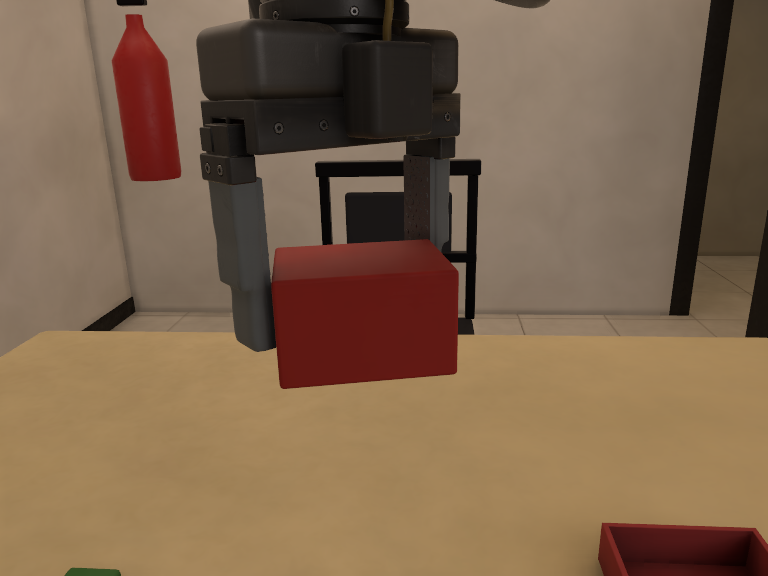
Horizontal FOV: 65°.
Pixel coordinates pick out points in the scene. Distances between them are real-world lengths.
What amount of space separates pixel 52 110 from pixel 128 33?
800 mm

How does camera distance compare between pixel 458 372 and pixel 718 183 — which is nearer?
pixel 458 372

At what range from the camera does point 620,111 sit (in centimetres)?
285.2

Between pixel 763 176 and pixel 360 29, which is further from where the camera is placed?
pixel 763 176

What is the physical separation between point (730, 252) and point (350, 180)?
283.8 cm

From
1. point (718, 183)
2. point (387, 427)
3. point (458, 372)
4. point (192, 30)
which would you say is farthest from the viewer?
point (718, 183)

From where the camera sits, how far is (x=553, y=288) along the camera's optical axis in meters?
3.15

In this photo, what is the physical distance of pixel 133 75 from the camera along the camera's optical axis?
2.10 metres

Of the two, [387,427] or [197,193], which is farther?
[197,193]

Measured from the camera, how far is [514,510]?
0.61 metres

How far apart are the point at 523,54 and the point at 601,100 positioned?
1.408ft

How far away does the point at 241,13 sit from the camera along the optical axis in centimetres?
285.0

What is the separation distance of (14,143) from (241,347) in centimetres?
198.9

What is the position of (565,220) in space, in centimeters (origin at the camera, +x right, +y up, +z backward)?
(91.3, 34.0, -303.2)

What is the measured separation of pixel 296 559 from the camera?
0.55 metres

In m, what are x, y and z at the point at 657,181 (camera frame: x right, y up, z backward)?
(1.334, 0.519, -2.938)

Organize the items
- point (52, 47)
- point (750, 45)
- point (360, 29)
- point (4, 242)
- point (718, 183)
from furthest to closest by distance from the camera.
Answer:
1. point (718, 183)
2. point (750, 45)
3. point (52, 47)
4. point (4, 242)
5. point (360, 29)

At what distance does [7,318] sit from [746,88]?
4.32 metres

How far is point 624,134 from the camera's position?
2.88 meters

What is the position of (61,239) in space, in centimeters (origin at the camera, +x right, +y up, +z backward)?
(-145.7, 21.9, -272.2)

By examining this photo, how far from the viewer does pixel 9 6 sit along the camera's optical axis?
2.38 m

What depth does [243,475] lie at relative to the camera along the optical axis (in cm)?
67.5

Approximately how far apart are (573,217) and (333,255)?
2.93 meters
